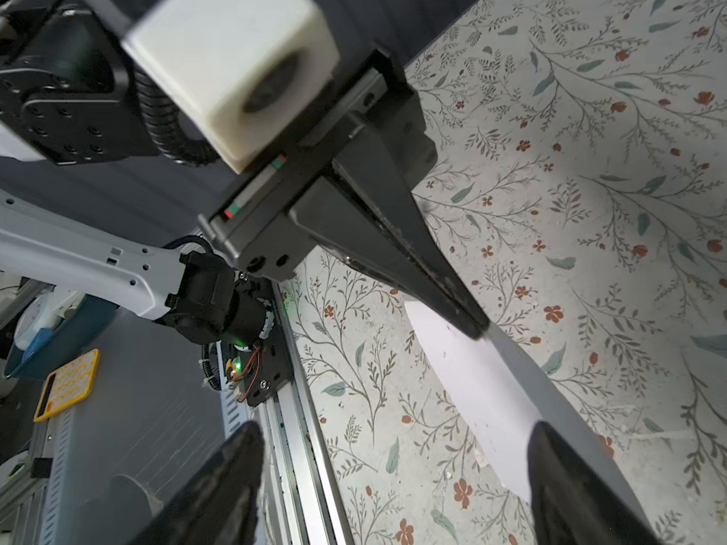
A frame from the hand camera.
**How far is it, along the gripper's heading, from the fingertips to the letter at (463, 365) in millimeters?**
53 mm.

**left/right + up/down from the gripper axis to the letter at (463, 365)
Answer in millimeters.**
Right: 30 mm, down: 30 mm.

